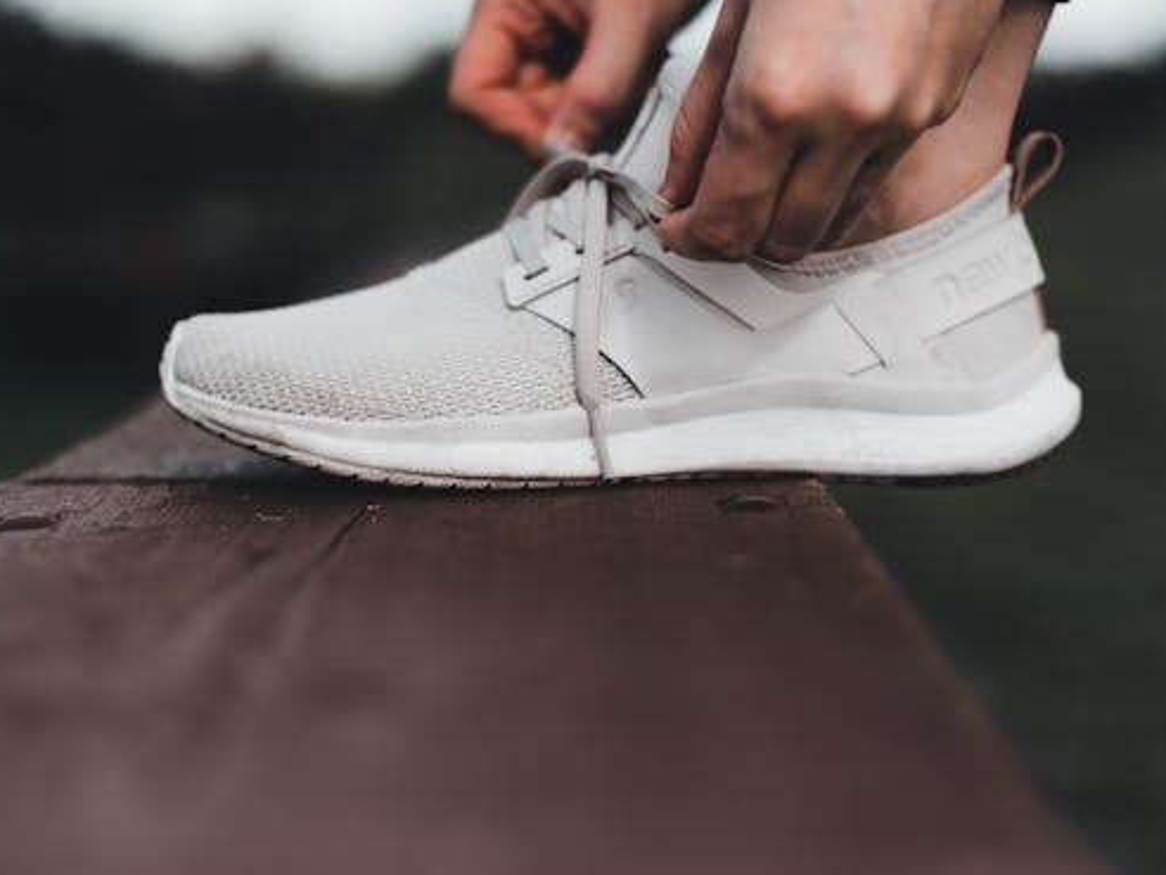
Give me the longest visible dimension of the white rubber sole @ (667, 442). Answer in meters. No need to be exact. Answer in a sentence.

Measured end to end, the white rubber sole @ (667, 442) is approximately 0.26 m.

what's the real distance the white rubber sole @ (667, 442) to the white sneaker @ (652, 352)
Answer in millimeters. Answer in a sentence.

From the white rubber sole @ (667, 442) to the white sneaker @ (652, 352) it is 28 mm.

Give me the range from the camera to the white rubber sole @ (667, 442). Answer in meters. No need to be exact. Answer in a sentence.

The z-distance from the camera to the white rubber sole @ (667, 442) is 0.77 m.

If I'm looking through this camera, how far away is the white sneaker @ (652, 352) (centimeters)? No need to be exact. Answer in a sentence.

The z-distance from the camera to the white sneaker @ (652, 352) is 78 cm.

